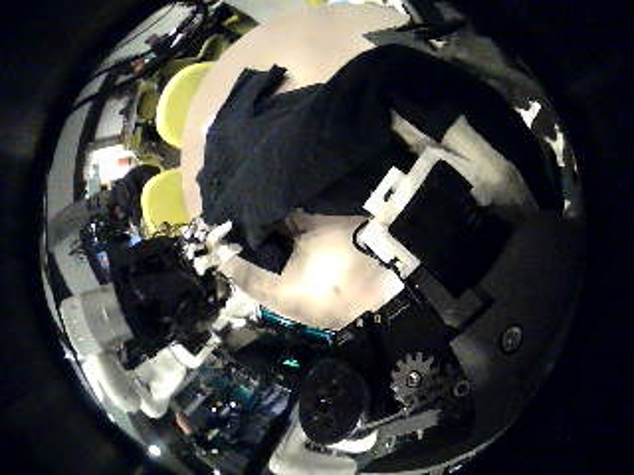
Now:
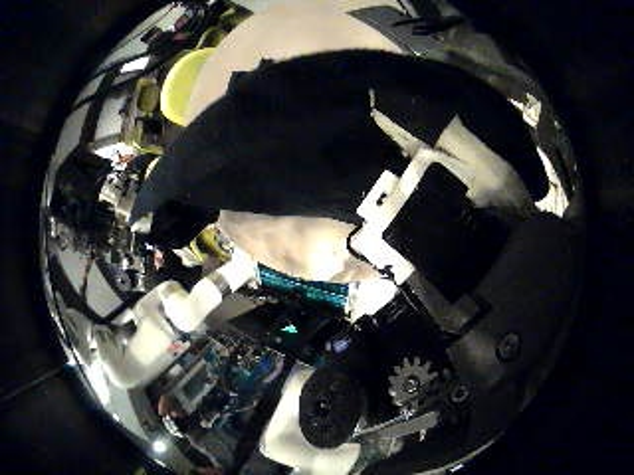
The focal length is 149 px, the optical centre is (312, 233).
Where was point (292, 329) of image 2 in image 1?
[293, 363]
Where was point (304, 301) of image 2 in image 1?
[304, 337]
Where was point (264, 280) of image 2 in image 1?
[265, 315]
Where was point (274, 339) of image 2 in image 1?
[277, 377]
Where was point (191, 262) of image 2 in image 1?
hidden
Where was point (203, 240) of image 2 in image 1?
hidden
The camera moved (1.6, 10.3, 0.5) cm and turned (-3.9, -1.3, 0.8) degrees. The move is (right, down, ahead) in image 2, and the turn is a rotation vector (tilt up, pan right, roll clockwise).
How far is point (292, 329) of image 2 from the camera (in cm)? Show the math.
Same point in image 1: (293, 363)
Lens distortion: too large to triangulate
Estimated depth ~ 42.5 cm
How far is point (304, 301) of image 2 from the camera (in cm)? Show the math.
Same point in image 1: (304, 337)
Lens distortion: too large to triangulate
Estimated depth ~ 49.0 cm
